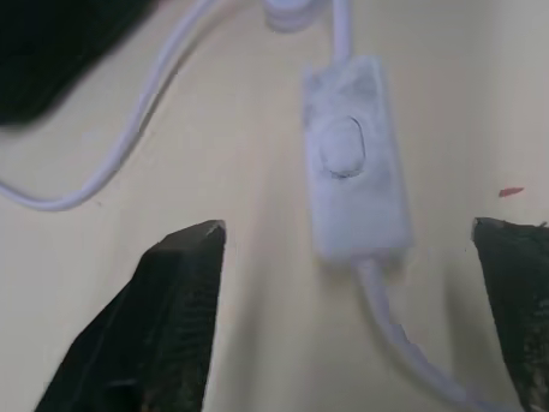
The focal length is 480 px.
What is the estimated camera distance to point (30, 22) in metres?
0.207

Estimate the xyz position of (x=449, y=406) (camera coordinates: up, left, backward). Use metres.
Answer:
(-0.050, -0.044, -0.116)

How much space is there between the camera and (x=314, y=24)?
8.11 inches

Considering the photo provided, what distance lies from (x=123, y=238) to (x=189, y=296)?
119 mm

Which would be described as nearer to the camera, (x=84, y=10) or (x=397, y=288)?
(x=397, y=288)

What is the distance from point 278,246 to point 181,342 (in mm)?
88

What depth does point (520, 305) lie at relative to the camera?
0.078 m

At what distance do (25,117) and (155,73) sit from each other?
0.071m

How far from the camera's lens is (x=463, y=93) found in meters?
0.161

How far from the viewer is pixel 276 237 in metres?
0.162

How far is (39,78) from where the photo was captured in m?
0.223

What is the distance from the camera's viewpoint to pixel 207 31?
0.230 metres

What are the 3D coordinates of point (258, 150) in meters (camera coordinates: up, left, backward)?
(0.021, 0.006, -0.184)

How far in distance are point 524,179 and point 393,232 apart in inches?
2.07

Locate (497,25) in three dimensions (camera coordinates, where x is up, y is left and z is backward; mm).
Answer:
(68, -84, -170)

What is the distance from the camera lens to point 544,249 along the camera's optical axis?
0.247ft

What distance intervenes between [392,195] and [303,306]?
0.155ft

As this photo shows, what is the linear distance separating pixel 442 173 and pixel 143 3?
0.574 ft

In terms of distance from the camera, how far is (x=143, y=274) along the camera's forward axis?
0.260 ft

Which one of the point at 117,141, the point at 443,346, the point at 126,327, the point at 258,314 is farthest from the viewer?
the point at 117,141

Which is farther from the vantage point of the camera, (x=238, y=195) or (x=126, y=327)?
(x=238, y=195)

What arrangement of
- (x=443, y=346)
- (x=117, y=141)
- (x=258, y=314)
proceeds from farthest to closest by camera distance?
(x=117, y=141) → (x=258, y=314) → (x=443, y=346)

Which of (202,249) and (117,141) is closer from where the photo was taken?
(202,249)
